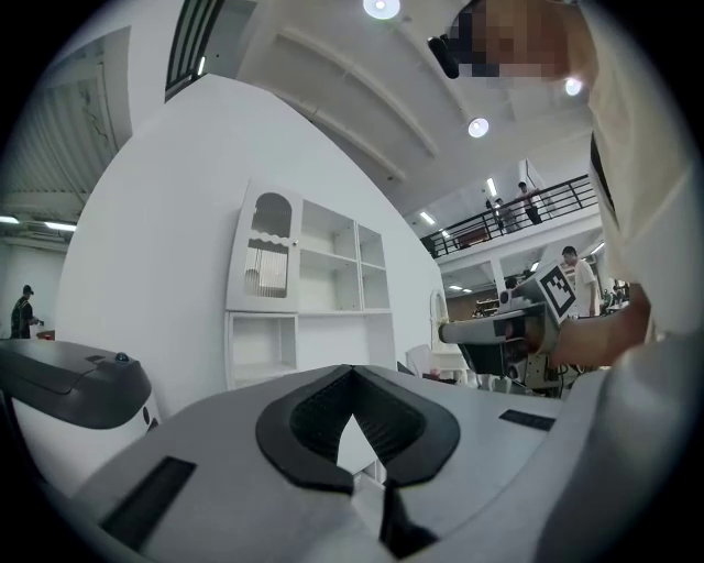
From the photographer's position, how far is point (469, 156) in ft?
12.75

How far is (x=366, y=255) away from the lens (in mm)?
1381

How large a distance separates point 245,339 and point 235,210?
0.74 meters

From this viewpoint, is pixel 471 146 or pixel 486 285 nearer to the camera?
pixel 471 146

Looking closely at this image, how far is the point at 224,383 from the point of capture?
61.0 cm

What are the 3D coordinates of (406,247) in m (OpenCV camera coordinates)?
(0.708, -0.455, 2.080)

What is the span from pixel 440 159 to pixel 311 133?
4.99 m

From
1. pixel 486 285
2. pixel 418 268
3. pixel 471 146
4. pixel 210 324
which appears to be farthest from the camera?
pixel 486 285

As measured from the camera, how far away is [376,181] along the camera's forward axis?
495.0cm

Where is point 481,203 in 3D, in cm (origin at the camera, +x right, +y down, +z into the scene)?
(436.1, -267.0, 445.9)

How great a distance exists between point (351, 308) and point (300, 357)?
43.3 centimetres

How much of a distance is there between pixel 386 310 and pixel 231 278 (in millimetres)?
935

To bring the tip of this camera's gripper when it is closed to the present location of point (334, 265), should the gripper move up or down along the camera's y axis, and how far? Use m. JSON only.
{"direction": "up", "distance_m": 0.166}

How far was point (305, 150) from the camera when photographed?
131.0 cm

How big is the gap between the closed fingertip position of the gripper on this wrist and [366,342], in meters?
1.25

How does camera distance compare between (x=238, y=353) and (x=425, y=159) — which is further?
(x=425, y=159)

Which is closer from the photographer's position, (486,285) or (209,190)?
(209,190)

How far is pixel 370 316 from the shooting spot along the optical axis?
1303 millimetres

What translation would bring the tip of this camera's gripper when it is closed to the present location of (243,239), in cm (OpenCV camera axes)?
(-46.7, -23.8, 50.5)

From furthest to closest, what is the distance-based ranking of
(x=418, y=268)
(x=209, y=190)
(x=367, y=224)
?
(x=418, y=268), (x=367, y=224), (x=209, y=190)

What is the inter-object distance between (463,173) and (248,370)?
21.886ft

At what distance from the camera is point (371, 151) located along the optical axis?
4.29 m

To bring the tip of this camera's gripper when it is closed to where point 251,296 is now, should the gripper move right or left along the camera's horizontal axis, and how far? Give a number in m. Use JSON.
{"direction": "left", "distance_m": 0.406}

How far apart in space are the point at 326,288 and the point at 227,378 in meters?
0.79

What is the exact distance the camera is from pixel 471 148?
12.260ft

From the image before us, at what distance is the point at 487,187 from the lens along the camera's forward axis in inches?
164.77

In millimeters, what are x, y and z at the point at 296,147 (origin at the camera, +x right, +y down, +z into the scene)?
(-516, -1250, 1240)
